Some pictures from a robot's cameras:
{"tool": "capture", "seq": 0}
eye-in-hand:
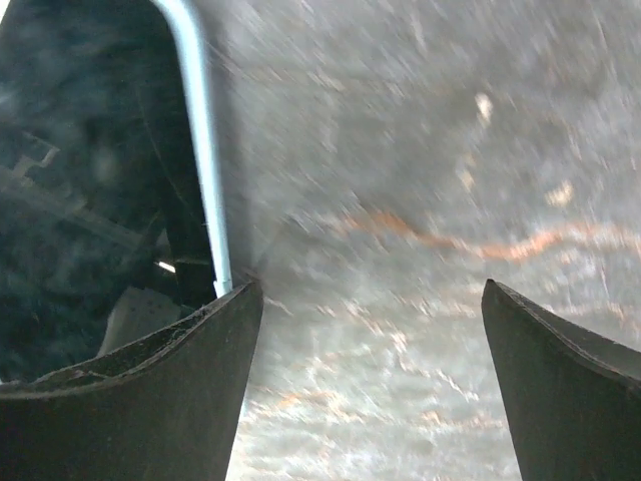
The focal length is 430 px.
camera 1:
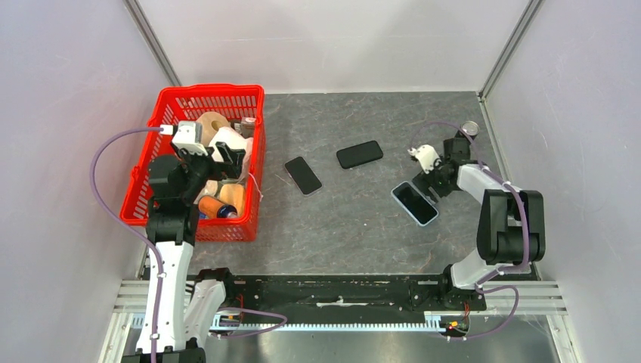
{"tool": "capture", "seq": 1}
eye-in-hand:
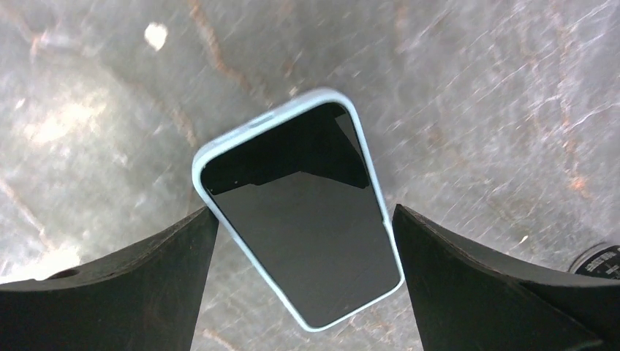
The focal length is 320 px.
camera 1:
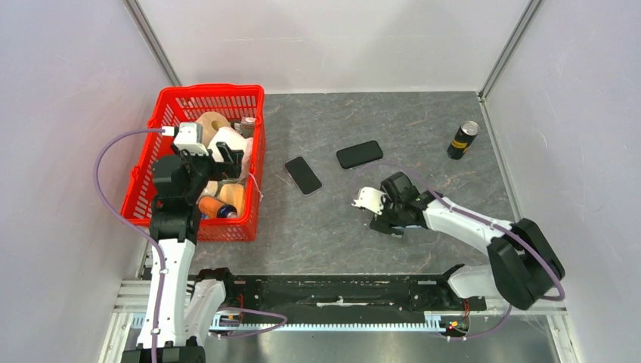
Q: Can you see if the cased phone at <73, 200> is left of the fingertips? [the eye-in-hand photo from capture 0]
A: Yes.
